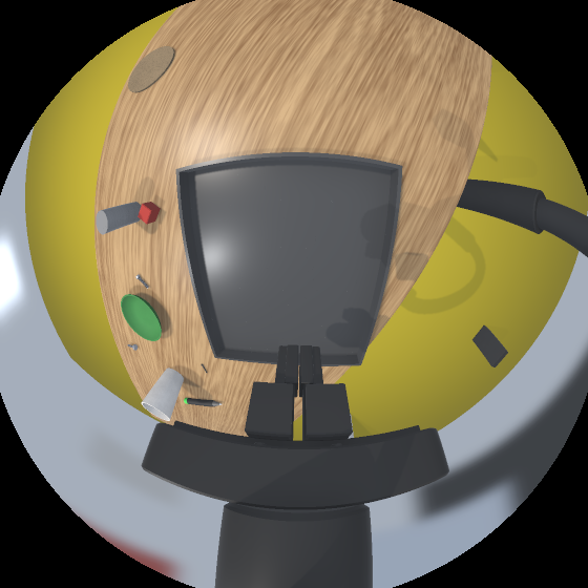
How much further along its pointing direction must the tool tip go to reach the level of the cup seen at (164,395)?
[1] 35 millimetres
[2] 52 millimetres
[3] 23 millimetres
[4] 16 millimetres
[2] 52 millimetres
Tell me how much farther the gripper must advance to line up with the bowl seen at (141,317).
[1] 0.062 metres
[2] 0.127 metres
[2] 0.127 metres
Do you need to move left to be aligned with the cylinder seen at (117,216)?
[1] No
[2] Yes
[2] Yes
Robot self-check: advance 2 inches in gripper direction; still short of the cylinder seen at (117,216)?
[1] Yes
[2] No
[1] Yes
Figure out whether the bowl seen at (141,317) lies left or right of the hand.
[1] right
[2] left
[2] left
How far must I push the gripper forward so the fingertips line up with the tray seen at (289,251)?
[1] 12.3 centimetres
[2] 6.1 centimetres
[1] 12.3 centimetres
